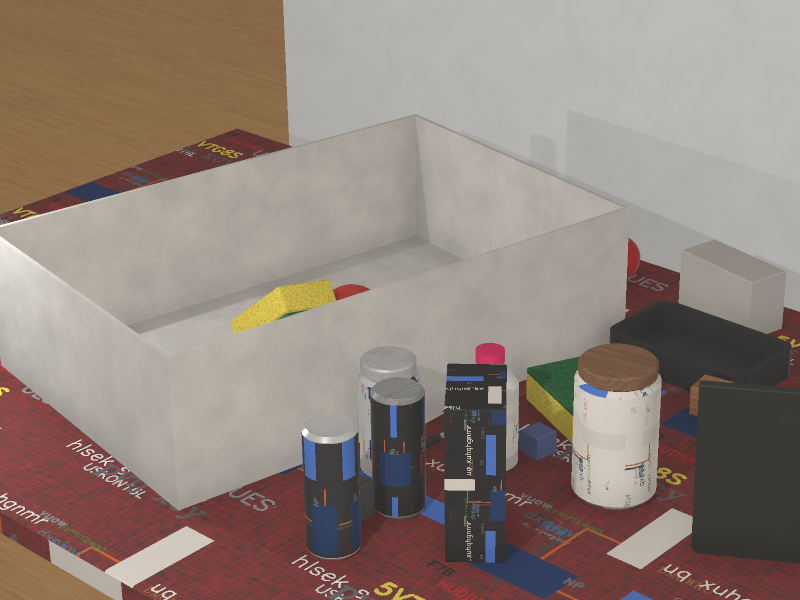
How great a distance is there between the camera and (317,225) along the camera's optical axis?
2.37m

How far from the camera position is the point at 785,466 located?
66.66 inches

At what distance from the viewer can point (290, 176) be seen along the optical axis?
2.31 meters

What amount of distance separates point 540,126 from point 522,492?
2.743ft

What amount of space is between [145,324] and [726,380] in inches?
27.33

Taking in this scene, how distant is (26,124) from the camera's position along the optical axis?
5.22 m

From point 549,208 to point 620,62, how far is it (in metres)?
0.34

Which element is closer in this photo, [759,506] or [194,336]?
[759,506]

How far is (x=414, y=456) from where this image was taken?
1819 mm

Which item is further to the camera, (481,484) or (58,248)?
(58,248)

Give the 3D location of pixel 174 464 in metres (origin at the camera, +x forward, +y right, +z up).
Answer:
(1.846, -0.222, -0.162)

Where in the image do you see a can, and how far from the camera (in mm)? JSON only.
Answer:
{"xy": [331, 486], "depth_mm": 1744}

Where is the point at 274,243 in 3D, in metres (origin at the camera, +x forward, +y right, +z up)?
(2.334, -0.156, 0.070)

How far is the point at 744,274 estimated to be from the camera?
2.17m

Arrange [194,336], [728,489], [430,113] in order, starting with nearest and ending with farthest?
[728,489]
[194,336]
[430,113]

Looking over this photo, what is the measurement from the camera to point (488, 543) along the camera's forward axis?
5.794 feet

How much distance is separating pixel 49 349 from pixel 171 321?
24.7cm

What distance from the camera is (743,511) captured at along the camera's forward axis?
1.74 metres
